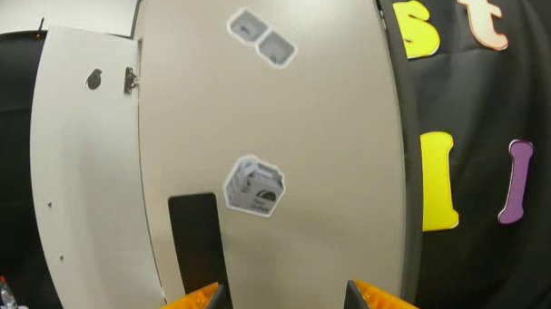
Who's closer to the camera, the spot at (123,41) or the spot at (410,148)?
the spot at (410,148)

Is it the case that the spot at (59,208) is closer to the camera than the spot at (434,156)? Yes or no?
yes

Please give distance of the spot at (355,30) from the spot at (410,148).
roughly 7 in

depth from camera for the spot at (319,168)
roughly 10 in

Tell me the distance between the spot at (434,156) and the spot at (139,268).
roughly 32 in

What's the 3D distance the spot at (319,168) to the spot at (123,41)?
roughly 22 in

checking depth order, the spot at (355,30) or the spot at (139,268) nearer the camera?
the spot at (355,30)

